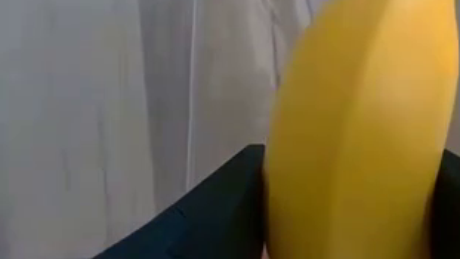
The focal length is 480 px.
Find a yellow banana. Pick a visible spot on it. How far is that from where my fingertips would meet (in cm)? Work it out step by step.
Where the fingertips would meet: at (345, 165), depth ≈ 10.9 cm
Yellow banana: at (367, 96), depth ≈ 7.7 cm
Forward = object depth - fingertip depth = 7.7 - 10.9 = -3.2 cm
Right of the fingertips ≈ 0.1 cm
Down from the fingertips ≈ -1.6 cm
Total distance = √(forward² + right² + down²) = √((-3.2)² + 0.1² + (-1.6)²) = 3.6 cm
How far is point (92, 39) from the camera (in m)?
0.15
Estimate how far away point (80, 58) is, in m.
0.15
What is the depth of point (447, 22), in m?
0.09
